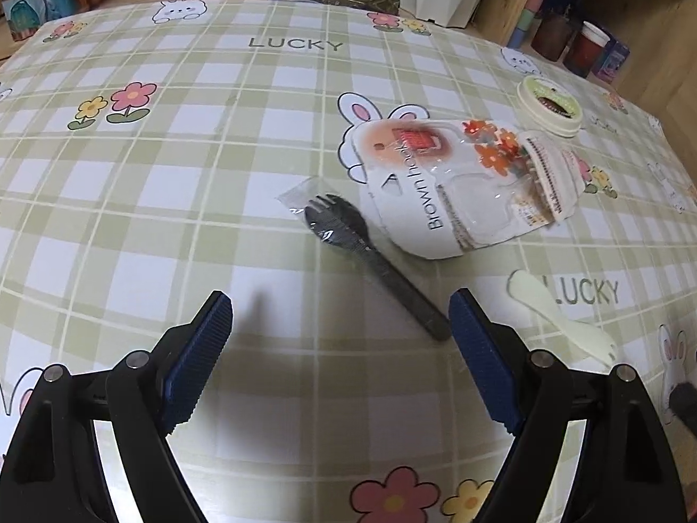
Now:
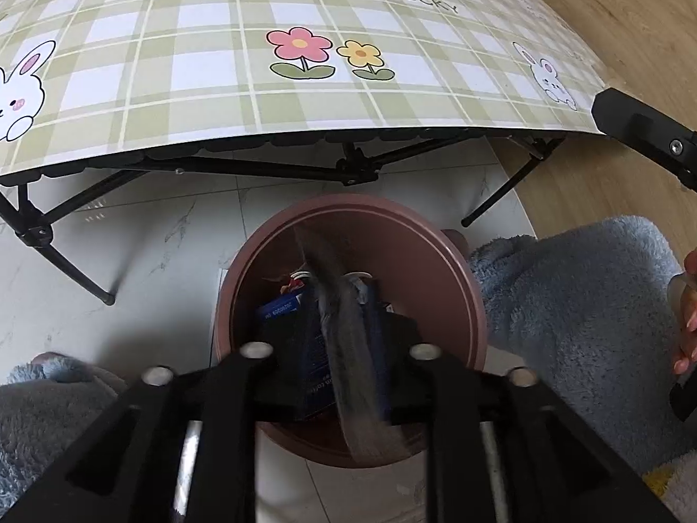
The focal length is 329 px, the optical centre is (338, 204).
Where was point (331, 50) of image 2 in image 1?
[434, 509]
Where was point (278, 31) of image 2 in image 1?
[368, 482]
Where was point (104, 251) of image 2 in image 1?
hidden
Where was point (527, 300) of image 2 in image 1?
out of view
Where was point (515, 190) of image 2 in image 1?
hidden
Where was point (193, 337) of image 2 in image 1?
hidden
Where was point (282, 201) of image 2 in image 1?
hidden
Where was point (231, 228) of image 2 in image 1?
hidden
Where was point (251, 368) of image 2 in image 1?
on the gripper
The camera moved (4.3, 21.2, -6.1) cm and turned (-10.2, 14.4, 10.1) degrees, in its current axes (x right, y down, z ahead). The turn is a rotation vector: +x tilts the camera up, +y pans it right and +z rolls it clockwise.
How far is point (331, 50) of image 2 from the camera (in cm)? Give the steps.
In image 1: (434, 509)
Lens distortion: too large to triangulate
Depth by eye ≈ 19.2 cm
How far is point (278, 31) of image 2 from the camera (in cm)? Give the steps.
In image 1: (368, 482)
Lens distortion: too large to triangulate
Depth by eye ≈ 18.9 cm
